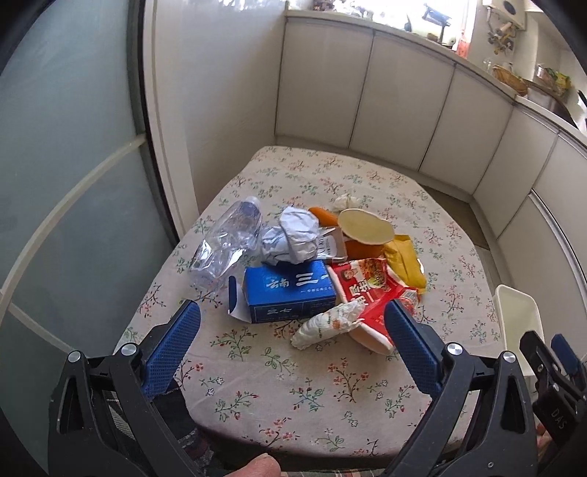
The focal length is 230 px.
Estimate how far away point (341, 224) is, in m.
0.34
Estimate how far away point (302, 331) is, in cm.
25.2
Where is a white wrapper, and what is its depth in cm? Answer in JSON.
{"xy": [341, 318], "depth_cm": 23.9}
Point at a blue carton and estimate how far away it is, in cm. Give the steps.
Location: (280, 292)
Endpoints: (246, 295), (332, 286)
Span in the image = √((332 − 246)² + (295 − 286)²) = 86 px
Actual span ≈ 10.6 cm
Distance = focal length × actual span ÷ span in the image = 230 × 10.6 ÷ 86 = 28.3 cm
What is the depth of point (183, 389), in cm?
19.8
